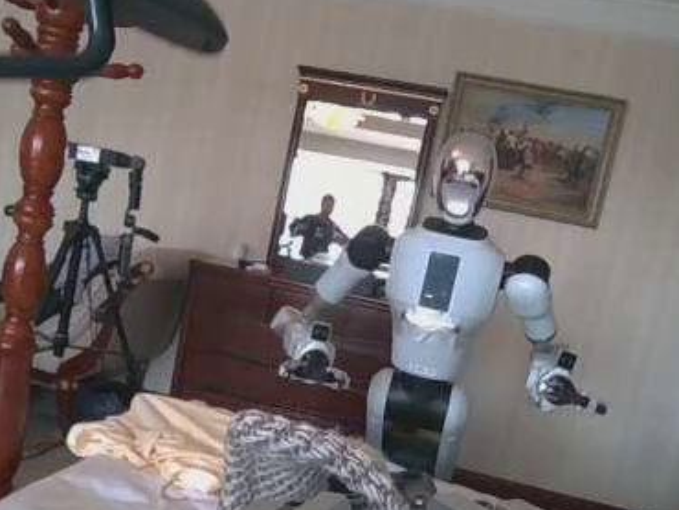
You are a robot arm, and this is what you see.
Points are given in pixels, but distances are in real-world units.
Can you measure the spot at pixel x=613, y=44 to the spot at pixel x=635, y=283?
3.7 ft

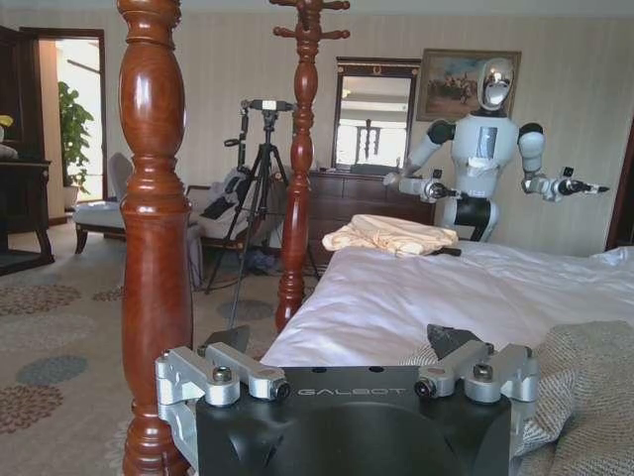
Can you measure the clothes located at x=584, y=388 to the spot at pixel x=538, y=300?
1.9 ft

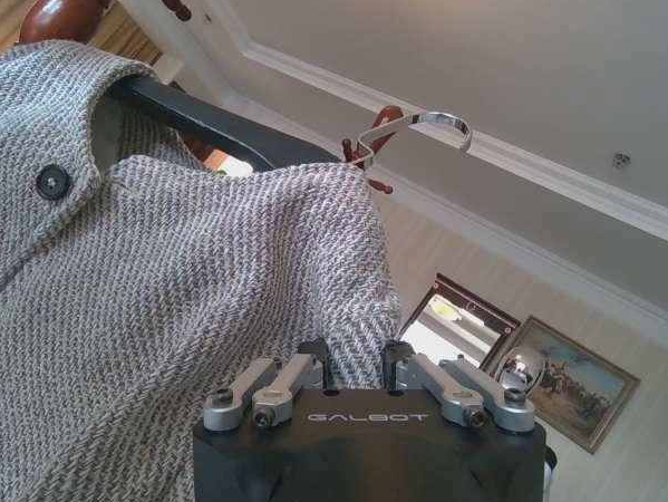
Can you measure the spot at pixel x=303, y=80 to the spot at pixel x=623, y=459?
12.0 ft

